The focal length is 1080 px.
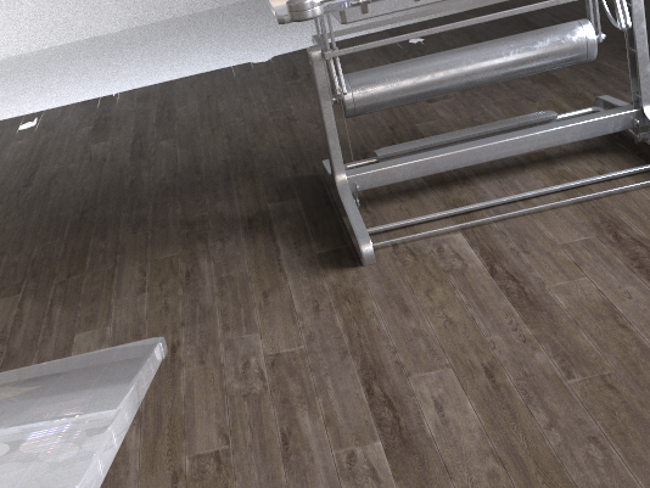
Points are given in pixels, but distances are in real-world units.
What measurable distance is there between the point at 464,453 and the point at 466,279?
827 millimetres

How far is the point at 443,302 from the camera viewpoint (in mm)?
2940

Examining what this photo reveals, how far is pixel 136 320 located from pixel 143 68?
3582 mm

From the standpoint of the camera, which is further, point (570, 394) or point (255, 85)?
point (255, 85)

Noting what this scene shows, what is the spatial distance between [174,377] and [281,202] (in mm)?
1197

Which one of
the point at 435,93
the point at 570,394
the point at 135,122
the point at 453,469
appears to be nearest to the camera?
the point at 453,469

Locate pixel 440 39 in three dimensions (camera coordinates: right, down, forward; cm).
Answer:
(59, -106, 564)

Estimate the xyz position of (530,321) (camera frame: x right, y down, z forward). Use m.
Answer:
(0.51, 0.19, 2.76)

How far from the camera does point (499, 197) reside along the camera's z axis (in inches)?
139

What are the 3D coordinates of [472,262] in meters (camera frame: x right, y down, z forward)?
(0.42, 0.05, 3.14)

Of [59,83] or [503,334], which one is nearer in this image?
[503,334]

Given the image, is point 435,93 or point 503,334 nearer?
point 503,334

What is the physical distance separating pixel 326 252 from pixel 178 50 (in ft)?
12.2

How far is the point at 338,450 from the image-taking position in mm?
2383

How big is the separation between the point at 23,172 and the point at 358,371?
2750mm

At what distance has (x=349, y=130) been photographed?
4505 mm

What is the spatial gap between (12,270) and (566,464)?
2250 mm

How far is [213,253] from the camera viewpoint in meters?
3.56

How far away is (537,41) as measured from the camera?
372 cm

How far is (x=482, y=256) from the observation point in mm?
3159

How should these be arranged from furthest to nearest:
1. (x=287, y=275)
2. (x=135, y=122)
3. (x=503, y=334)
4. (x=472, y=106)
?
(x=135, y=122)
(x=472, y=106)
(x=287, y=275)
(x=503, y=334)

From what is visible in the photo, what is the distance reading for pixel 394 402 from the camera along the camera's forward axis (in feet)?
8.29

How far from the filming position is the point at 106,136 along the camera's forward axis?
5.20 m
